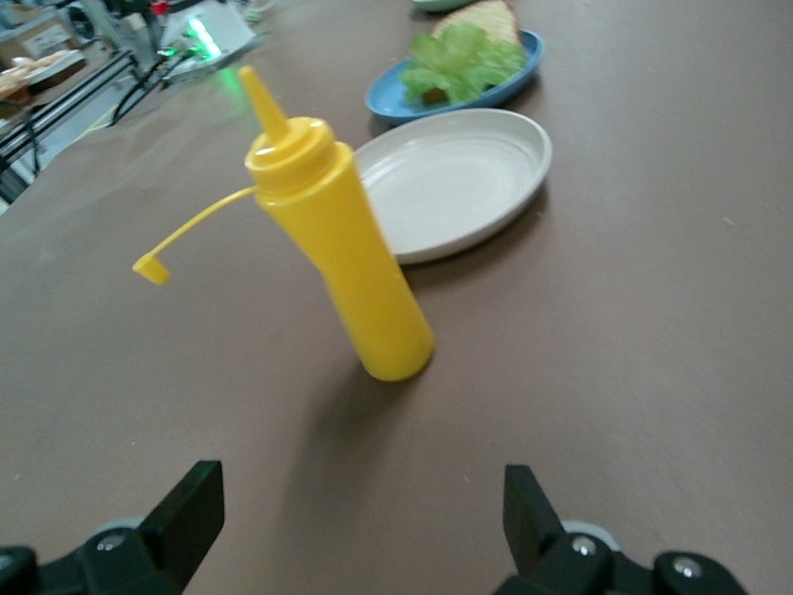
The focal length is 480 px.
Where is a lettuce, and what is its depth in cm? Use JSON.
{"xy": [461, 62], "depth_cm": 50.2}
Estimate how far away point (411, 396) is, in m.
0.27
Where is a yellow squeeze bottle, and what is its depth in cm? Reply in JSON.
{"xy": [304, 172], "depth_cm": 19.7}
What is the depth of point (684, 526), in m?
0.19
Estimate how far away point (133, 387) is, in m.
0.36
